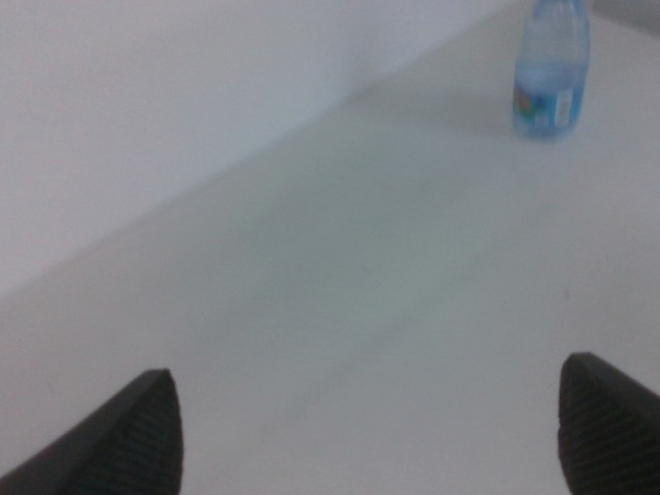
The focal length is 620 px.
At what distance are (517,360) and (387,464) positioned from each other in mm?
125

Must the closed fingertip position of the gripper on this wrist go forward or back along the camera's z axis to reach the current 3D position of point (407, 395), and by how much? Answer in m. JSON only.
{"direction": "forward", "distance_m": 0.346}

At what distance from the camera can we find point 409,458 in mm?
431

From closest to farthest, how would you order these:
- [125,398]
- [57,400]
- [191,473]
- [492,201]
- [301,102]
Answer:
[125,398], [191,473], [57,400], [492,201], [301,102]

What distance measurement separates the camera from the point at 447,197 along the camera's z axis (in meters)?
0.597

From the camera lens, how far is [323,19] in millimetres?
625

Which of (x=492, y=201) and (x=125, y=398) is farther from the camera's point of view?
(x=492, y=201)

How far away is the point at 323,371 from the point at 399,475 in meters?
0.103

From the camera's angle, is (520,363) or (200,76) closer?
(520,363)

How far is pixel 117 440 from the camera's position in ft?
0.300

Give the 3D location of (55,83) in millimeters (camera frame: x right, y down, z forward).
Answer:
(-218, -131, 508)

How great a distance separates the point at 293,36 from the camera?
0.616m

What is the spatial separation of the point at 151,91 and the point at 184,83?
31mm

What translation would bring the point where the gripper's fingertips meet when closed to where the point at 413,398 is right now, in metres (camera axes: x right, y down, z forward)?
(0.053, 0.081, 0.343)

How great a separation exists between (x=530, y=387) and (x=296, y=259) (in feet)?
0.790

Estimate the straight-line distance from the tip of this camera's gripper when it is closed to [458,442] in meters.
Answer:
0.339

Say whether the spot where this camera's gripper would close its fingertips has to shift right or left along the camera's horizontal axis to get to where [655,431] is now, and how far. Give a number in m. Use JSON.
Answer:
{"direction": "right", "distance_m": 0.036}

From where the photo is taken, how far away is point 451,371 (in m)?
0.470

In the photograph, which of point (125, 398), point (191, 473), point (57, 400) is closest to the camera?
point (125, 398)

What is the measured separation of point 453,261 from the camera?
1.780ft

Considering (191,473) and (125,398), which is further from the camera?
(191,473)

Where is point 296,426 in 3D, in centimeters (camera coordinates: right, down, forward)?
(-2.5, 13.4, 46.5)

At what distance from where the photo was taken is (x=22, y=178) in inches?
21.11

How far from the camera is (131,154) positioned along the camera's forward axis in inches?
22.97

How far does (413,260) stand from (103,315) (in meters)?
0.287

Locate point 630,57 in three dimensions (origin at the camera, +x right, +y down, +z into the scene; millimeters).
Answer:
(337, -214, 687)

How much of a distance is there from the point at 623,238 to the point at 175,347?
392 mm
